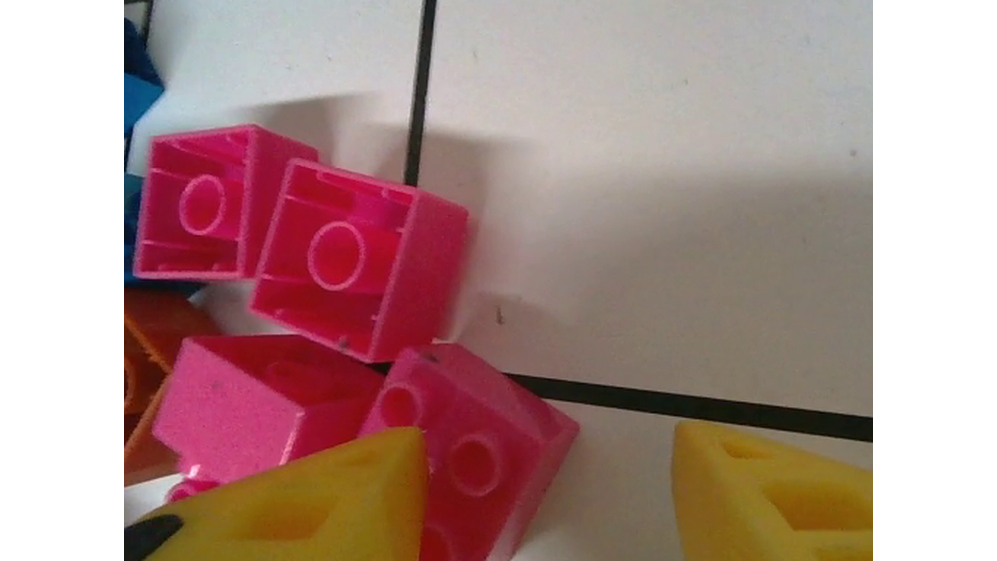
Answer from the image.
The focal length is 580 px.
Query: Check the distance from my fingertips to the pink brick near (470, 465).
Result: About 1.3 cm.
